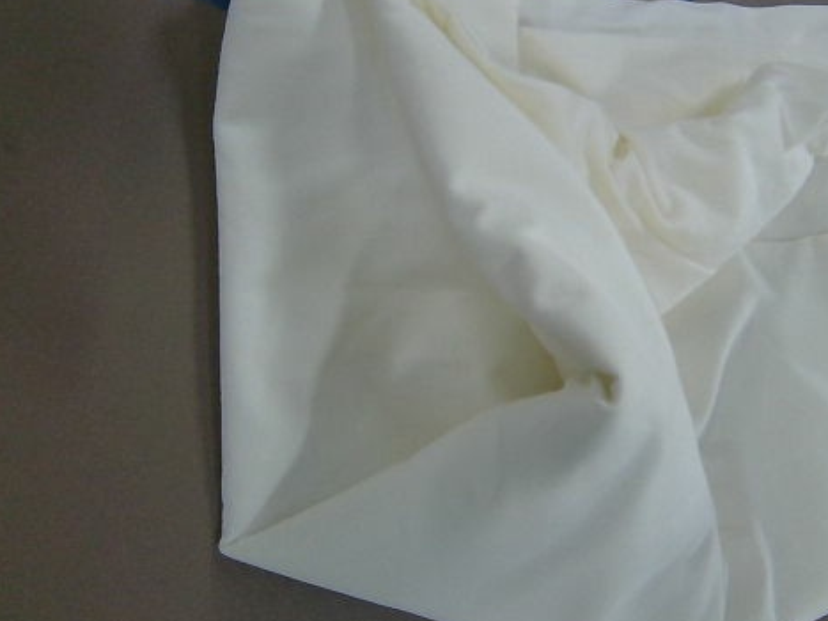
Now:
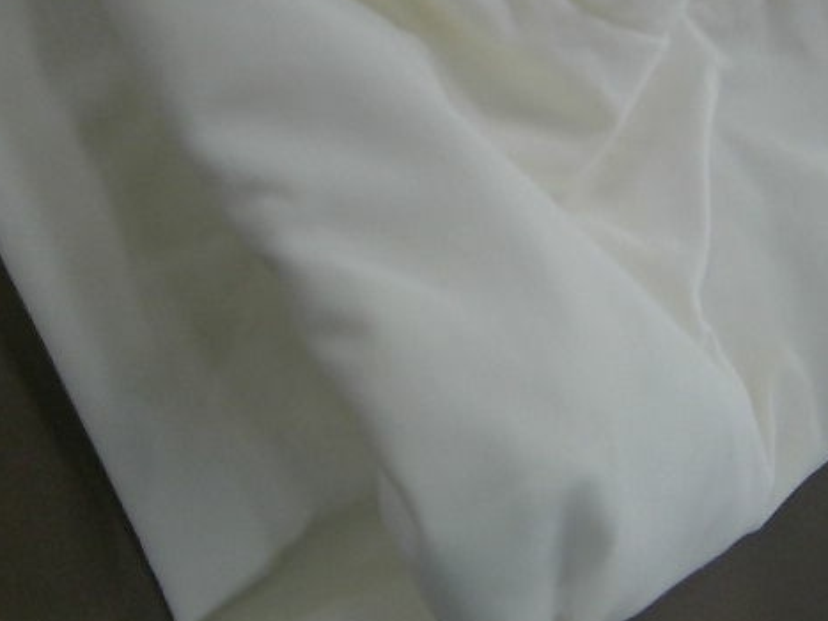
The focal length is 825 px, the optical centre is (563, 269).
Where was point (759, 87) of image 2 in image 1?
[790, 321]
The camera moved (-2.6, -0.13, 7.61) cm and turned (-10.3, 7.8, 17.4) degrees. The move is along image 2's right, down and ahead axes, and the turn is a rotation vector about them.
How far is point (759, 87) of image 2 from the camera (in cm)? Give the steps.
Same point in image 1: (790, 321)
Lens distortion: small
Without the rotation = (790, 321) rotated by (10.3, -7.8, -17.4) degrees = (659, 122)
Disparity in x = 659 - 759 = -100 px
Pixels from centre = 659 - 563 = 96 px
Depth = (focal length · move right - pixels from centre · move ahead) / disparity = (825 · (-2.6) - 96 · 7.61) / (-100) = (-2145 - 730.56) / (-100) = -2875.56 / (-100) = 28.8 cm
